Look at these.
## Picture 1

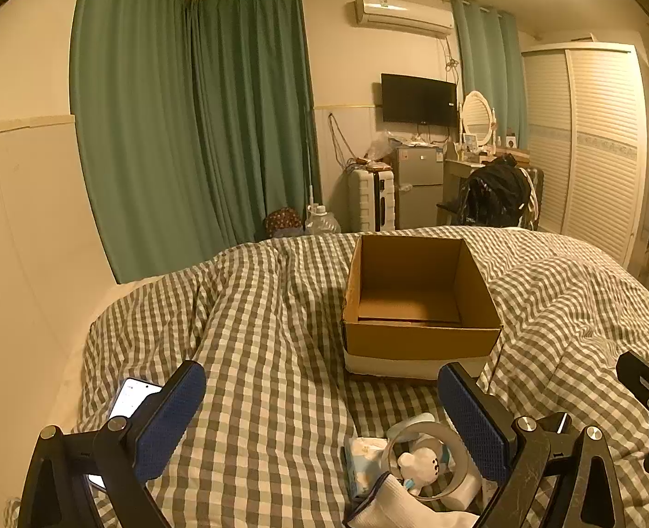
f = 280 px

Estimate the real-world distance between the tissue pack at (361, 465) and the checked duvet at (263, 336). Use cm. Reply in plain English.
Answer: My estimate is 18.5 centimeters.
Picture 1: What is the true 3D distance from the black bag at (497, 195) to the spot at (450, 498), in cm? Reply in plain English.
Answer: Straight line: 150.0 centimeters.
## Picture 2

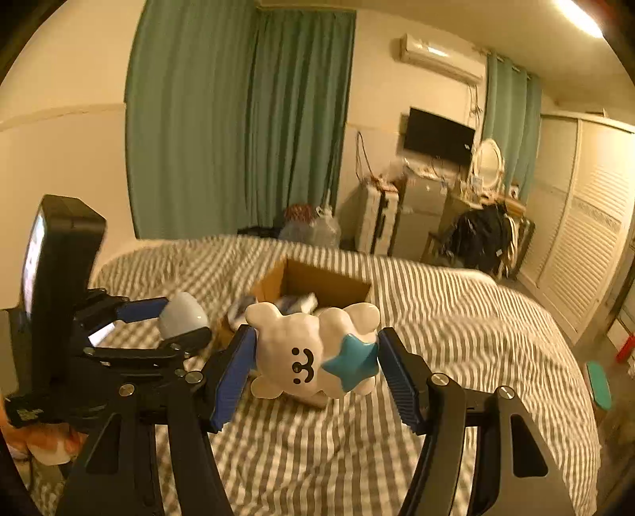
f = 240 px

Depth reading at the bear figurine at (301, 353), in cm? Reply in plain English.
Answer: The bear figurine at (301, 353) sits about 10.3 centimeters away.
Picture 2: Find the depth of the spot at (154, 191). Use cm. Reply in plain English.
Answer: I'd estimate 91.6 centimeters.
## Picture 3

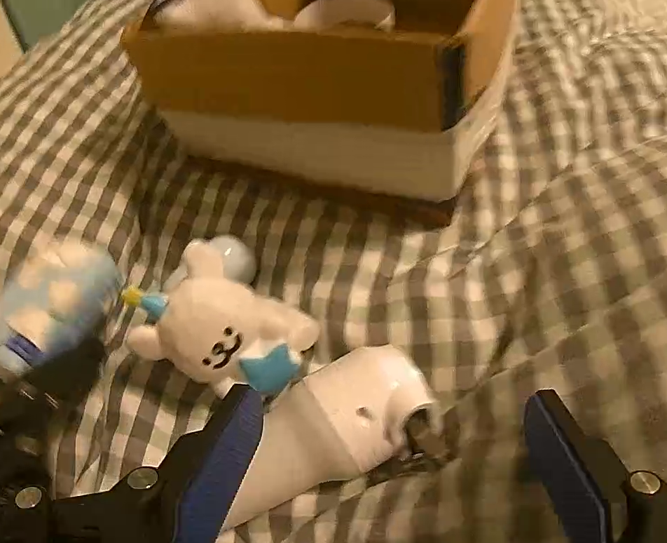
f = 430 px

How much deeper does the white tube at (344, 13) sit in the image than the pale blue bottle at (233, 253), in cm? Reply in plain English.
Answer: 11.6 centimeters behind.
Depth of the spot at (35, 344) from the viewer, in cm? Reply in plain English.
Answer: 13.3 centimeters or so.
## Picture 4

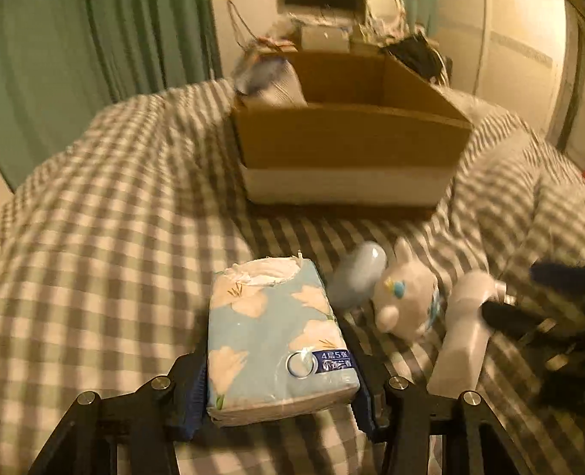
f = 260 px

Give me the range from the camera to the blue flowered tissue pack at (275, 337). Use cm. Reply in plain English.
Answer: I'd say 8.9 centimeters.
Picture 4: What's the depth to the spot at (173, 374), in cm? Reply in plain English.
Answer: About 7.5 centimeters from the camera.
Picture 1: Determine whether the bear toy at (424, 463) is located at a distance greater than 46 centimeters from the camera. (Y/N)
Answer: N.
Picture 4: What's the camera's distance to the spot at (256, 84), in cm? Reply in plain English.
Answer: Around 17.2 centimeters.
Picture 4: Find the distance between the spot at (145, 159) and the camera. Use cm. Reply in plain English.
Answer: Close to 20.7 centimeters.
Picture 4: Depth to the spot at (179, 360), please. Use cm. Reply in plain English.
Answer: It's roughly 8.3 centimeters from the lens.
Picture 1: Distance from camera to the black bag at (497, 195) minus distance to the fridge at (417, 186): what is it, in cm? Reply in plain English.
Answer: Around -69.9 centimeters, I think.
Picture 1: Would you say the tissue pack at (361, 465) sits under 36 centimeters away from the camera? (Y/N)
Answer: Y.
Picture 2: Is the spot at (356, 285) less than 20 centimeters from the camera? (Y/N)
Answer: N.
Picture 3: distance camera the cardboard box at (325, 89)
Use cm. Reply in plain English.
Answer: Looks like 16.0 centimeters.
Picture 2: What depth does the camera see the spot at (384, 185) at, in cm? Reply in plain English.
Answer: It's 188.1 centimeters away.
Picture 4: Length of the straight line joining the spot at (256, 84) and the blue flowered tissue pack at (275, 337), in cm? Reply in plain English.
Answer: 17.4 centimeters
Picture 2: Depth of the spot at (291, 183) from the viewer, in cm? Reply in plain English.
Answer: The spot at (291, 183) sits about 231.8 centimeters away.
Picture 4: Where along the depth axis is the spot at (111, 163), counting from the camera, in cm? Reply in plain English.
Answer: Estimated at 17.3 centimeters.
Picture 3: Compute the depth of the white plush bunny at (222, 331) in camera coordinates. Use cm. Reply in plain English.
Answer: Maybe 16.1 centimeters.
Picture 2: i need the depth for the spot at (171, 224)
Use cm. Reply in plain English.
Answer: Depth: 112.1 centimeters.
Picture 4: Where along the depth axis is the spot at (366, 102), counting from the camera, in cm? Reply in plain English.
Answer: 33.4 centimeters.
